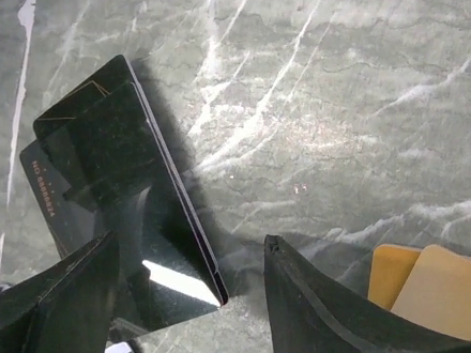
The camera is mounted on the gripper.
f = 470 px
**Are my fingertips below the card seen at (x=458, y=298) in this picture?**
No.

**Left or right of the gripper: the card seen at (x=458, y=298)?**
Should be right.

